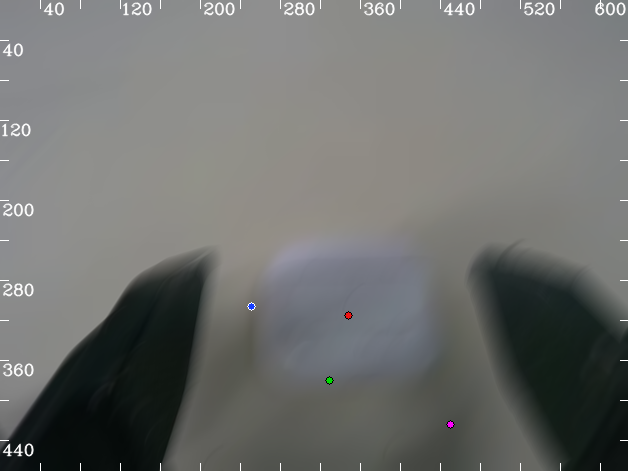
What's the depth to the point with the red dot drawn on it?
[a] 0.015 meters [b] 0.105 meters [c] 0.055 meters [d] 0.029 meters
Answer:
[b] 0.105 meters
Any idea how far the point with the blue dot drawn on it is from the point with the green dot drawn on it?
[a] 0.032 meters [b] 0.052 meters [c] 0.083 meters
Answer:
[a] 0.032 meters
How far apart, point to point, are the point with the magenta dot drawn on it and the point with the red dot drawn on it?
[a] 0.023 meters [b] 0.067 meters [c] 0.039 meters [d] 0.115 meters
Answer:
[c] 0.039 meters
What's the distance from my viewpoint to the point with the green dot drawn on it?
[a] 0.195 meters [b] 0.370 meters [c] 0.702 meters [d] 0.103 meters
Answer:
[d] 0.103 meters
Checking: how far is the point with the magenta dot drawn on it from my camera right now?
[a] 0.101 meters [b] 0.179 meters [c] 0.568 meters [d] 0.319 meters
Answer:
[a] 0.101 meters
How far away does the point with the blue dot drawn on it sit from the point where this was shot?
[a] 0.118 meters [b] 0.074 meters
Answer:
[a] 0.118 meters
